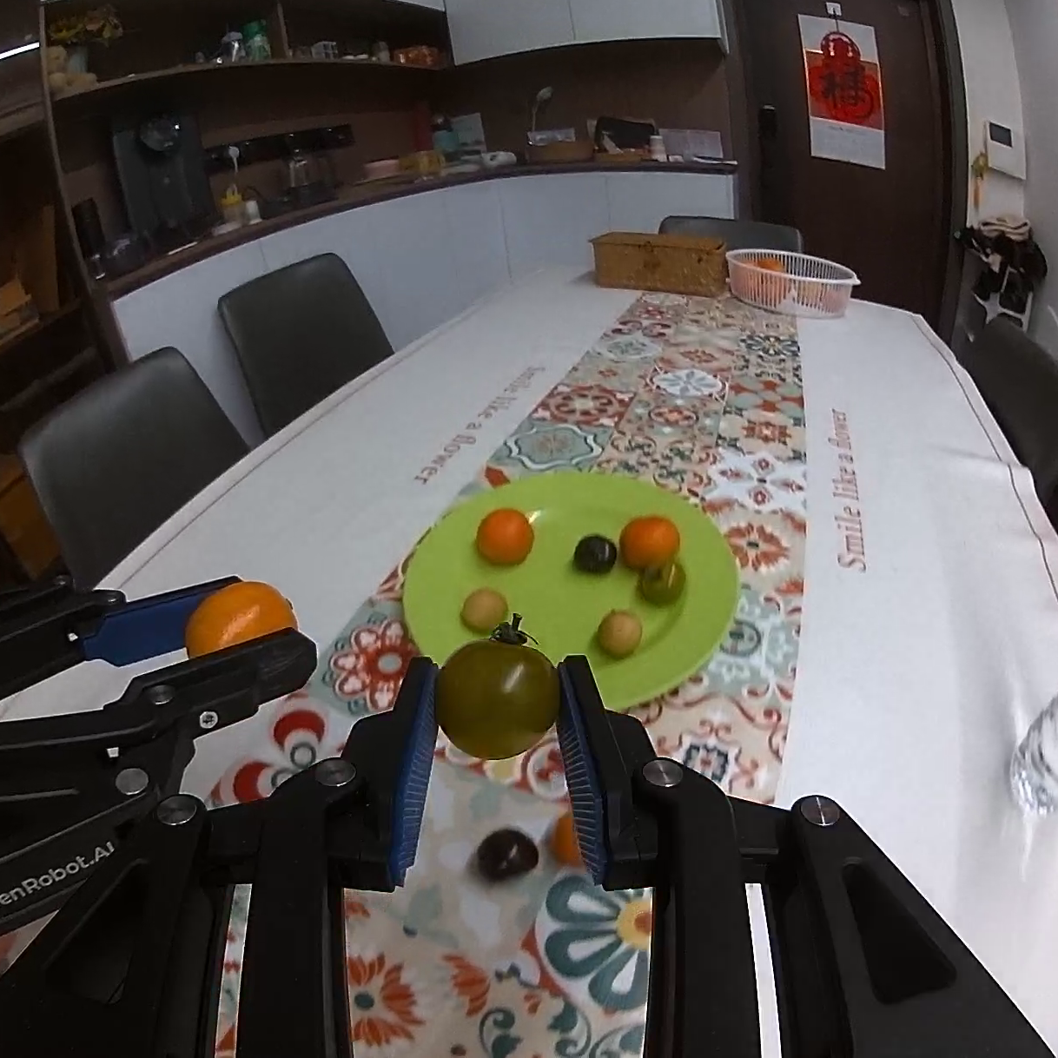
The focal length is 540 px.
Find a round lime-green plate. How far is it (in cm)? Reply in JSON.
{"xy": [558, 601], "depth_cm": 34.4}
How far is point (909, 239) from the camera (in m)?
1.466
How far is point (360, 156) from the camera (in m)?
1.634
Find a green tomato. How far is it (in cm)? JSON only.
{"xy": [496, 691], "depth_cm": 10.6}
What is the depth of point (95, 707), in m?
0.310
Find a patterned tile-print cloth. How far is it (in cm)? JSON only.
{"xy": [689, 397], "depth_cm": 55.8}
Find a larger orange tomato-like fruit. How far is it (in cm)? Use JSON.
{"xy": [250, 609], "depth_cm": 13.5}
